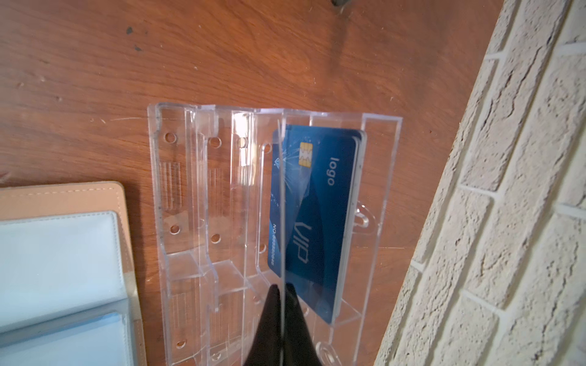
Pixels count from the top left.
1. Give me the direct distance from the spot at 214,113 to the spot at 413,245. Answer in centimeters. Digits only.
34.3
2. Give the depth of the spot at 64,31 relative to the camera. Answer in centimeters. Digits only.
10.3
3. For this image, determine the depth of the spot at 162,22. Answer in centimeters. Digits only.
12.0
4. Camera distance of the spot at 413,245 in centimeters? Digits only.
32.6
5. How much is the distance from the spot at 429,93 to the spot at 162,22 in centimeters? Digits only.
28.6
